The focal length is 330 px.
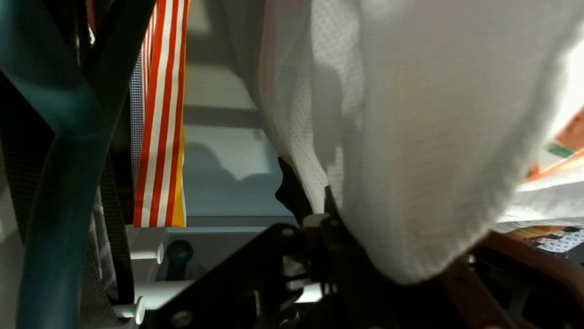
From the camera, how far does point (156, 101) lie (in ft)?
0.968

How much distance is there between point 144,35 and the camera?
0.169 m

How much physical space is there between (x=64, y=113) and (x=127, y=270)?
0.149 metres

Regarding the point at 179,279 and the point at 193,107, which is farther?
the point at 193,107

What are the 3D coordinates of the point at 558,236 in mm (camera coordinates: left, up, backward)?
(-209, -55, -264)

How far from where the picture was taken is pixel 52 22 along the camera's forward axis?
0.098m

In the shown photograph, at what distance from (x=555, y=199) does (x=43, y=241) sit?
24.4cm

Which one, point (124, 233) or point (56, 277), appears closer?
point (56, 277)

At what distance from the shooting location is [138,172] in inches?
12.17

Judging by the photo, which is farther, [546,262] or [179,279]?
[179,279]

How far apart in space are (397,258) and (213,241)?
0.476 meters

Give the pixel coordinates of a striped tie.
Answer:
(160, 114)

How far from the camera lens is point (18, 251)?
0.695 ft

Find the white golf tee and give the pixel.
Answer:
[420,136]

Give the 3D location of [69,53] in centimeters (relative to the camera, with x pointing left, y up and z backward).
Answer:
(7.2, 3.6, -10.8)

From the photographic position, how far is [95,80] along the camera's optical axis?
0.137 metres

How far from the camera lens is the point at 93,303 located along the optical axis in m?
0.193

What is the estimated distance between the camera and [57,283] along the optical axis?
0.116m

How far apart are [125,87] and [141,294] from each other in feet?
0.636
